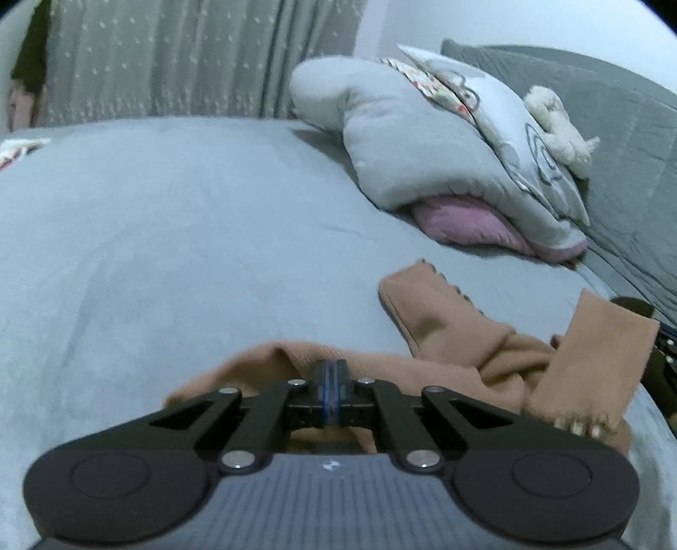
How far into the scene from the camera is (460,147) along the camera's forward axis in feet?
1.554

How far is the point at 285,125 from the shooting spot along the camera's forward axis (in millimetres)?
1143

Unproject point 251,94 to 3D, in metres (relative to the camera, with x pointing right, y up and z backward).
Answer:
(-0.540, 1.337, -1.789)

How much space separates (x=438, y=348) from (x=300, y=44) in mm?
2204

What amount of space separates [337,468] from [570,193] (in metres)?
0.761

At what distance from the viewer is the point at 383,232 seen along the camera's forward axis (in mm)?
489

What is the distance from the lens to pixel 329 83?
0.670 meters

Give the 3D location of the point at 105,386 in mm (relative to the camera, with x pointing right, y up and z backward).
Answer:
(-171, -72, -185)

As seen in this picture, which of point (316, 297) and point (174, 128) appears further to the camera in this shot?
point (174, 128)

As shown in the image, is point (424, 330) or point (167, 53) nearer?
point (424, 330)

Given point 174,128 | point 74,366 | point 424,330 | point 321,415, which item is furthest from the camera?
point 174,128

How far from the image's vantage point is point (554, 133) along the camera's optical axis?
1.769ft

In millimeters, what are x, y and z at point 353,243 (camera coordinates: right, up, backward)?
(31, 67, -437)

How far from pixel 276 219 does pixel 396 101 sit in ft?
1.160

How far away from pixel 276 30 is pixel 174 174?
5.922 ft

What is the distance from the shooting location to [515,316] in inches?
14.88

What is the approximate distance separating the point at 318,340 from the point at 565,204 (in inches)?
25.17

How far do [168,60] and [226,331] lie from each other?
83.94 inches

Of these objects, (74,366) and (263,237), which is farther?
(263,237)

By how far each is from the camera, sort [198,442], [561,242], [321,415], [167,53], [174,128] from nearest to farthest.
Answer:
[198,442]
[321,415]
[561,242]
[174,128]
[167,53]

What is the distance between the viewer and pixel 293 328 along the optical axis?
11.18 inches

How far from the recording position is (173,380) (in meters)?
0.210

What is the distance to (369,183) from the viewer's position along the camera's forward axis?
1.882 ft
